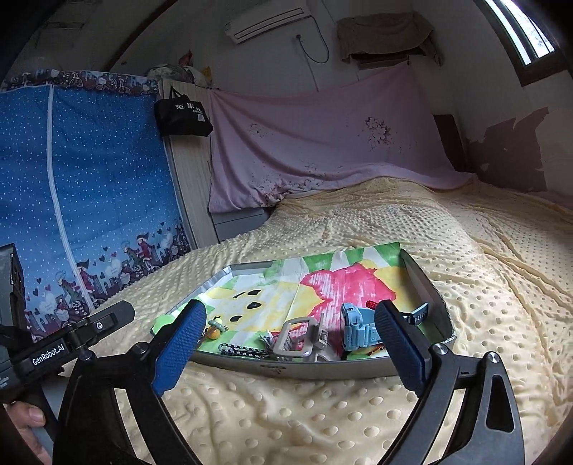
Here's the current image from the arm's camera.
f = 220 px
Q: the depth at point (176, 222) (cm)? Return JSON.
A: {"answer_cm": 116.2}
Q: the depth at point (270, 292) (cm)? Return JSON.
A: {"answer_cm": 36.4}
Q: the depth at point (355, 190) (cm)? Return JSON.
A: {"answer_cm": 111.4}
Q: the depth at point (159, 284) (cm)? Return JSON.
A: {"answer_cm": 47.6}
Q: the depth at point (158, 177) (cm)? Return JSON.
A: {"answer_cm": 105.8}
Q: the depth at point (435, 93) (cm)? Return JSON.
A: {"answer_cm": 108.0}
